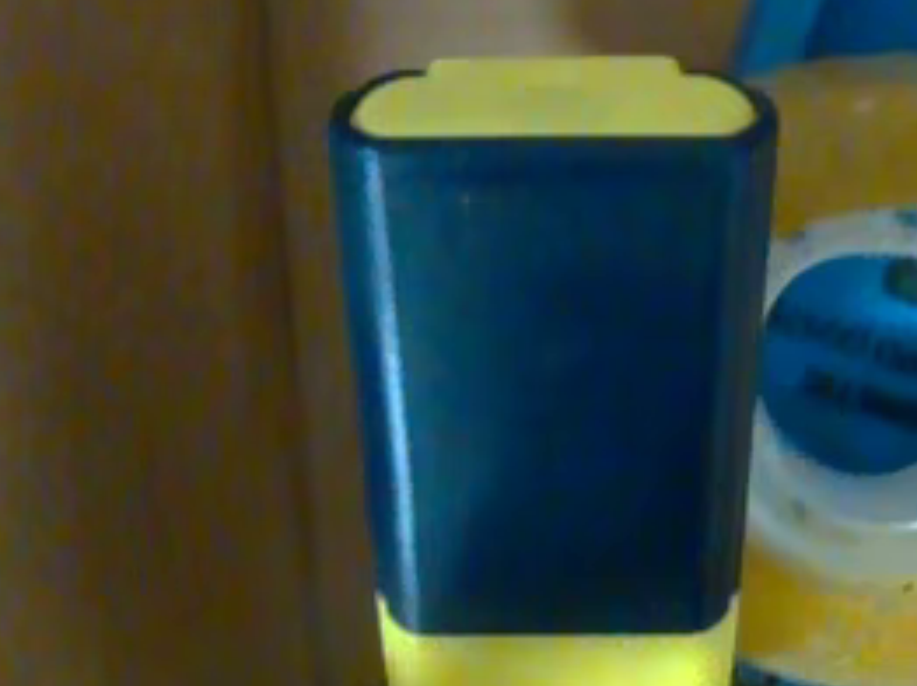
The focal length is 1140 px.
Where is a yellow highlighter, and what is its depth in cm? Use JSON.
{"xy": [554, 183], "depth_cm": 6.4}
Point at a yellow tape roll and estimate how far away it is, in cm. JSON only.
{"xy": [904, 138], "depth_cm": 9.4}
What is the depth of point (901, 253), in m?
0.098
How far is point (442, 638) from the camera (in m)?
0.076
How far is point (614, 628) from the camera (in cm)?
7.5
